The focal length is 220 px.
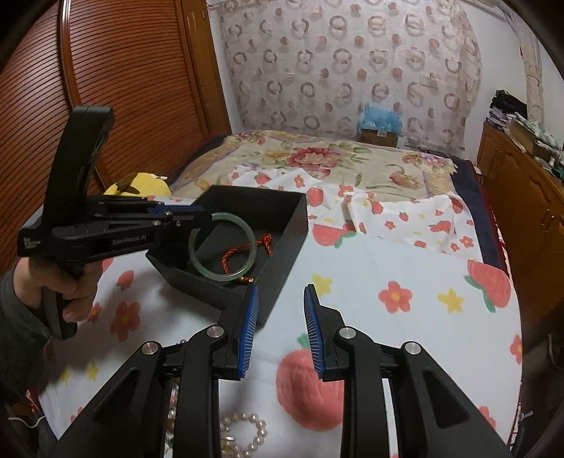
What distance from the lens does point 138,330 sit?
18.9cm

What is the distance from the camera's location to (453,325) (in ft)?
0.476

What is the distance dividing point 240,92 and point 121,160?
1604 mm

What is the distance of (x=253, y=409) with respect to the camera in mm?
130

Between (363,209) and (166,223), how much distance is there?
56.4 cm

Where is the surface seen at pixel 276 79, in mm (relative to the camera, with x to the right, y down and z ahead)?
(-37, -1455, 1608)

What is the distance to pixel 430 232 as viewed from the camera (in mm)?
529

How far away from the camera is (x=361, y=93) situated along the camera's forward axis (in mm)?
1449

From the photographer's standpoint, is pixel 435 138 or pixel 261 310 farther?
pixel 435 138

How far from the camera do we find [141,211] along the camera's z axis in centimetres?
17.8

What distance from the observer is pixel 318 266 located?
22.4 cm

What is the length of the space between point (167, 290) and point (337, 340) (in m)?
0.218

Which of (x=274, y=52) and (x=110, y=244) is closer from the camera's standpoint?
(x=110, y=244)

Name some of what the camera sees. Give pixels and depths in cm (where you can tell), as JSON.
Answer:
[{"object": "floral bed", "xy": [338, 155], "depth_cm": 103.2}, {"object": "pearl strand", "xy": [247, 433]}, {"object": "red cord bracelet", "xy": [247, 250]}, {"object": "yellow plush", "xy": [141, 183], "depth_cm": 61.9}, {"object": "pale green bangle", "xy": [222, 246]}]

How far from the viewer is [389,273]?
0.203 metres

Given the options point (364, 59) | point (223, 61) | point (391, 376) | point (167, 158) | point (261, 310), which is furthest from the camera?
point (223, 61)

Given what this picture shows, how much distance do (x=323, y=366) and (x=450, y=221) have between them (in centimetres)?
72.0

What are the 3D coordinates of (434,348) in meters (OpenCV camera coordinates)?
(0.135, 0.098, 0.137)
